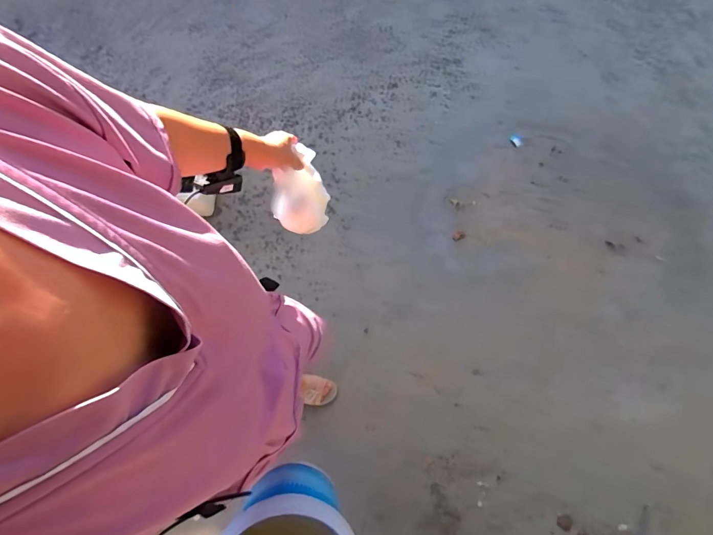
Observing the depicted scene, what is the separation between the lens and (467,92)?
5.330 ft

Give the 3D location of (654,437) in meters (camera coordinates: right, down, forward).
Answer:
(0.941, 0.536, 1.150)

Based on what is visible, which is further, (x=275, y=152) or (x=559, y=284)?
(x=559, y=284)

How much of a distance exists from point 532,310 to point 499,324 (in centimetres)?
14.0

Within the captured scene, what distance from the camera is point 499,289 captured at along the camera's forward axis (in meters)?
1.376

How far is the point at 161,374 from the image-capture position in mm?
227

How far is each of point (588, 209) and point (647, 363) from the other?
0.607 meters

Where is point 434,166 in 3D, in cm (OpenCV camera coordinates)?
(32.6, -42.3, 152.6)

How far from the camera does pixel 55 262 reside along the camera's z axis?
0.186 m

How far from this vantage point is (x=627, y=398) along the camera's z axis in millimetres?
1222

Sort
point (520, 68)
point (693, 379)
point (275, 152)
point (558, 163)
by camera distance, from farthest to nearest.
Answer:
point (520, 68), point (558, 163), point (693, 379), point (275, 152)

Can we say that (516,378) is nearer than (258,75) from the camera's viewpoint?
Yes

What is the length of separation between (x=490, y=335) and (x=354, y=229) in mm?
642

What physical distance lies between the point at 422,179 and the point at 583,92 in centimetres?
83.1

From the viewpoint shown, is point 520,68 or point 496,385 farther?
point 520,68

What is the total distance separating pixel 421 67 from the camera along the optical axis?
1.667 m

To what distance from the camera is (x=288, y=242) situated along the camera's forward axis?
1.418 metres

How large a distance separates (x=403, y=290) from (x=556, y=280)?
58.1 centimetres

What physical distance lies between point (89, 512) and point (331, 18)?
2.037m

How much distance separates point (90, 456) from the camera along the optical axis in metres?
0.186

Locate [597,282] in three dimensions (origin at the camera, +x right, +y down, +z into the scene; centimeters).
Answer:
(91.2, 5.7, 138.1)

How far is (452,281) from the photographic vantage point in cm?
139.6

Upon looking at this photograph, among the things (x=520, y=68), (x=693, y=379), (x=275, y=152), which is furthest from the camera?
(x=520, y=68)
